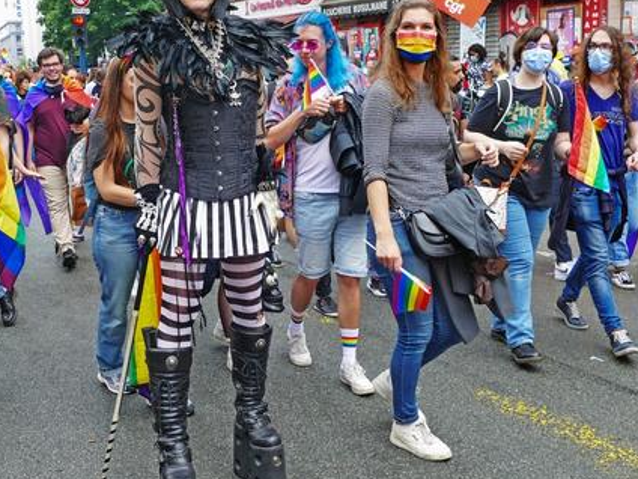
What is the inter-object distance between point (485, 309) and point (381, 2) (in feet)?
58.1

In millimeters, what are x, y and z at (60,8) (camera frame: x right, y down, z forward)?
(-11918, -10670, 35885)

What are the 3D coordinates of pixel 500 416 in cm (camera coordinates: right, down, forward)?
(90, 88, 415)

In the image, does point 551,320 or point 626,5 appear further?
point 626,5

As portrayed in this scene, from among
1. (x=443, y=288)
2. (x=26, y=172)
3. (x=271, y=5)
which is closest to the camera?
(x=443, y=288)

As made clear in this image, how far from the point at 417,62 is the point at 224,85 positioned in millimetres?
1039

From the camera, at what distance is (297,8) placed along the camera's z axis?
1027 inches

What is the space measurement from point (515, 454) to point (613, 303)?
5.29 ft

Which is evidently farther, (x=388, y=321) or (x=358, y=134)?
(x=388, y=321)

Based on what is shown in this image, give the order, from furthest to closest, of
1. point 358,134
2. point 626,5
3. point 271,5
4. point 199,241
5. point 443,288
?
point 271,5 > point 626,5 > point 358,134 > point 443,288 > point 199,241

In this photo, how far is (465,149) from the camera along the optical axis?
4296 mm

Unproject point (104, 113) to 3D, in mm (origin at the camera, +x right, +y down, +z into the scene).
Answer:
(-1034, -605, 3783)

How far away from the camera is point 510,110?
15.7 ft

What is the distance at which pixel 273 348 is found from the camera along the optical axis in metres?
5.19

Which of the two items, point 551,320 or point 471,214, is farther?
point 551,320

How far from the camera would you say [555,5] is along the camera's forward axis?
17.3 metres

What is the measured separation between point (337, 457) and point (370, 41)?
21.1 metres

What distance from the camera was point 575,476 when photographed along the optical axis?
353 cm

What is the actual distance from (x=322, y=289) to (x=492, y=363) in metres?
1.57

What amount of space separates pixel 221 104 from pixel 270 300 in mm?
1015

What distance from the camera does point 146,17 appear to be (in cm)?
298

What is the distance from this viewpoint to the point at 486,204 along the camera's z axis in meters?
3.90

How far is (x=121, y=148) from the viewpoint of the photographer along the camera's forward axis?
12.7 ft
